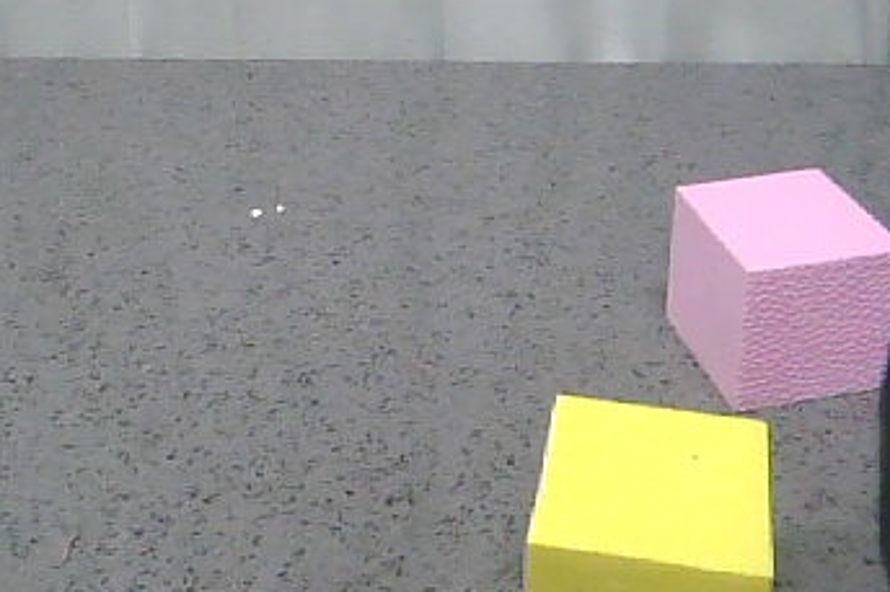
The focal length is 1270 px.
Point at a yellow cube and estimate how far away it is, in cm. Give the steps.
Pixel: (653, 564)
Edge pixels: (527, 557), (771, 586)
Size in pixels = sqrt((771 - 527)**2 + (586 - 557)**2) = 246 px
True size ~ 5.9 cm
Depth = focal length * true size / size in pixels = 1270 * 5.9 / 246 = 30.5 cm
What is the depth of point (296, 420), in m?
0.458
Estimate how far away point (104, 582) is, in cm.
39.1
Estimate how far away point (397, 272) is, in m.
0.546
